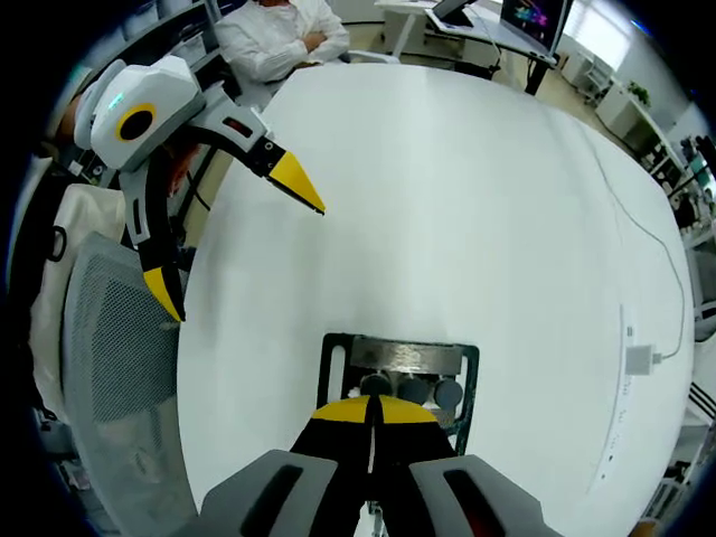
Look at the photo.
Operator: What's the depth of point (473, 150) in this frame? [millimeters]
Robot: 249 mm.
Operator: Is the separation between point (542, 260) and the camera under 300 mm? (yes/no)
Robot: yes
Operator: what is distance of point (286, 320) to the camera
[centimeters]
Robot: 20.7 cm from the camera.
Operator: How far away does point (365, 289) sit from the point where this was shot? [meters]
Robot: Roughly 0.211 m.
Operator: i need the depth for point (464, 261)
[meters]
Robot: 0.214 m, roughly.
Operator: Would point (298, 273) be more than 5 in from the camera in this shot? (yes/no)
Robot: yes
